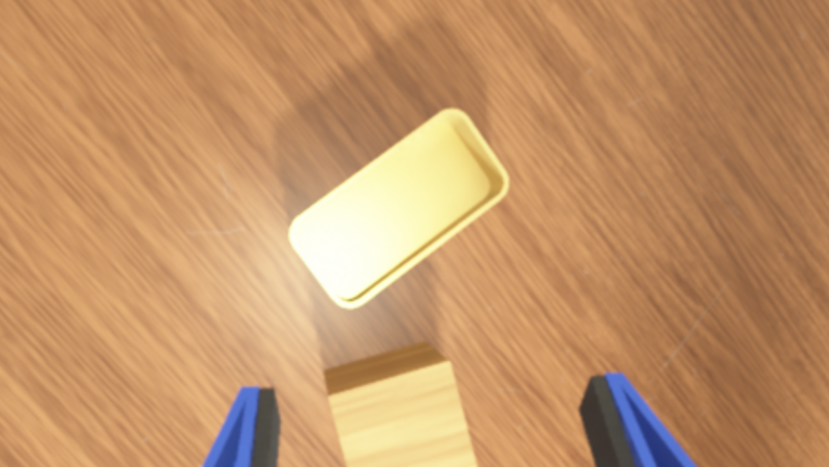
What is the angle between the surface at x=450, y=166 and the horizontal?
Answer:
0 degrees
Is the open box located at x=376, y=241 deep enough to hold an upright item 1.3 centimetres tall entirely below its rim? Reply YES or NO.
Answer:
YES
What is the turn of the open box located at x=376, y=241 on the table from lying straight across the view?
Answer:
36 degrees
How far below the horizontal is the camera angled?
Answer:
80 degrees
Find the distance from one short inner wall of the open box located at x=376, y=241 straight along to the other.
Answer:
8.3 centimetres
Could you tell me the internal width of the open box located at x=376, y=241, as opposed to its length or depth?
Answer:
3.9 centimetres
